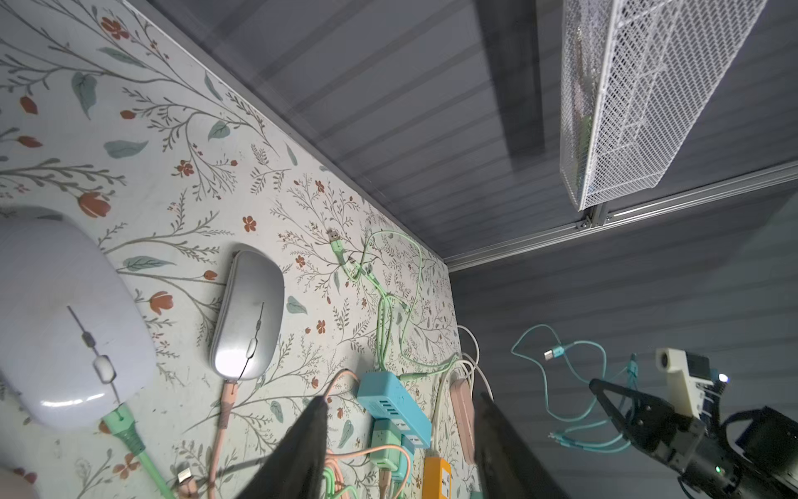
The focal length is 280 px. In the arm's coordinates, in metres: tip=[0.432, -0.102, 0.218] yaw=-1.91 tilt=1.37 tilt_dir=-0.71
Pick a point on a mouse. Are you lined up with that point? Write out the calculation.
Mouse: at (76, 342)
Spot straight below the gripper: (117, 444)
Gap right in the picture ≈ -0.050 m
Gap up in the picture ≈ 0.039 m
Picture right, in the arm's axes = (cos(yaw), sin(yaw)) = (cos(-1.91), sin(-1.91)) = (-0.333, -0.943)
Picture up, in the arm's axes = (-sin(yaw), cos(yaw)) = (0.943, -0.333)
Move = gap right * picture right + gap up * picture up = -0.050 * (-0.333, -0.943) + 0.039 * (0.943, -0.333) = (0.053, 0.034) m
New position = tip + move = (0.432, -0.102) + (0.053, 0.034) = (0.485, -0.068) m
Distance to move = sqrt(0.053^2 + 0.034^2) = 0.063 m
Lined up (within 0.02 m)? 0.063 >= 0.02, so no
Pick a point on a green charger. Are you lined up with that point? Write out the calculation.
Green charger: at (386, 433)
Spot straight below the gripper: (117, 444)
Gap right in the picture ≈ 0.273 m
Gap up in the picture ≈ 0.034 m
Picture right, in the arm's axes = (cos(yaw), sin(yaw)) = (cos(-1.91), sin(-1.91)) = (-0.333, -0.943)
Picture up, in the arm's axes = (-sin(yaw), cos(yaw)) = (0.943, -0.333)
Move = gap right * picture right + gap up * picture up = 0.273 * (-0.333, -0.943) + 0.034 * (0.943, -0.333) = (-0.059, -0.269) m
New position = tip + move = (0.432, -0.102) + (-0.059, -0.269) = (0.373, -0.371) m
Distance to move = sqrt((-0.059)^2 + (-0.269)^2) = 0.275 m
Lined up (within 0.02 m)? 0.275 >= 0.02, so no
